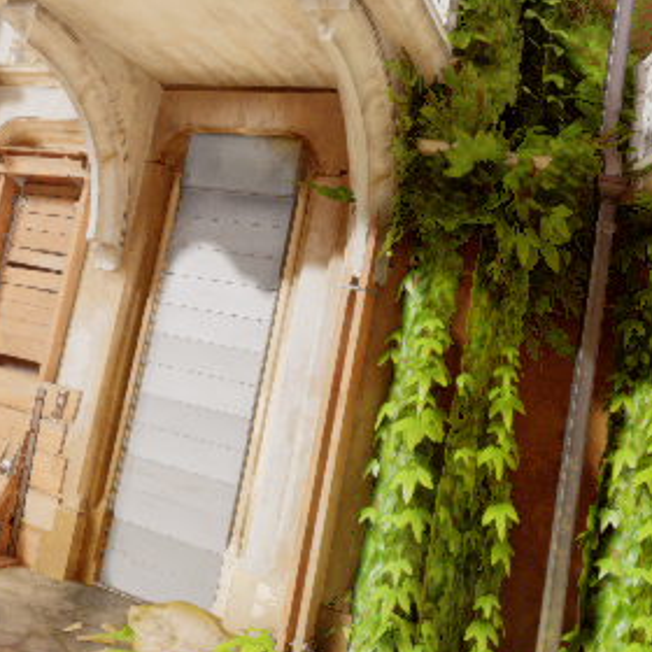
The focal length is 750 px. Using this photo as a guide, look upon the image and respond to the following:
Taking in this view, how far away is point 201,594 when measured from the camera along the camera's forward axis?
252 inches

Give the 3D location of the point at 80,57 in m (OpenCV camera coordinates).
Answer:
(-2.04, -2.24, 5.79)

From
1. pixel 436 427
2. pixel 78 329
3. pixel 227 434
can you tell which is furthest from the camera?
pixel 78 329

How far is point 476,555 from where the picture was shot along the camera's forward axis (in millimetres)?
5677

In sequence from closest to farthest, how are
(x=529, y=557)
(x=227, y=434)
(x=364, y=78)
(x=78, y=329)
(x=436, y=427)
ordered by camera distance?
(x=364, y=78)
(x=436, y=427)
(x=529, y=557)
(x=227, y=434)
(x=78, y=329)

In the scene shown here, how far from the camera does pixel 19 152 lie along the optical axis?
741 cm

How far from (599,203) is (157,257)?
383 cm

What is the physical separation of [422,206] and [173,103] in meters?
2.80

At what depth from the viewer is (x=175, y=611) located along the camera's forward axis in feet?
19.9

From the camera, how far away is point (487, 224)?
5648 mm

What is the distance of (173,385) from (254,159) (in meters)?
2.16

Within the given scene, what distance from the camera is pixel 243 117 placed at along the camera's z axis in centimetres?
653

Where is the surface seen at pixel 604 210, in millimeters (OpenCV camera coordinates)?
(2047, -896, 5648)

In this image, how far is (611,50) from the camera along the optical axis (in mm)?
5950

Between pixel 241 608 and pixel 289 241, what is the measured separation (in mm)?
2943

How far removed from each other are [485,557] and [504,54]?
379 centimetres

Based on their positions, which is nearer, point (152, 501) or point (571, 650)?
point (571, 650)

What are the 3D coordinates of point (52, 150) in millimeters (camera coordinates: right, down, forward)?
(-2761, -1784, 7122)

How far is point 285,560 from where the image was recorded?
5.84 meters

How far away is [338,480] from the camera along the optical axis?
5668 mm

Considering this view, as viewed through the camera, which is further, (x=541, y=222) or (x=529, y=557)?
(x=529, y=557)

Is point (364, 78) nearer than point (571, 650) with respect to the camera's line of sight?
Yes

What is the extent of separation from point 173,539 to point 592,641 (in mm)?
3292
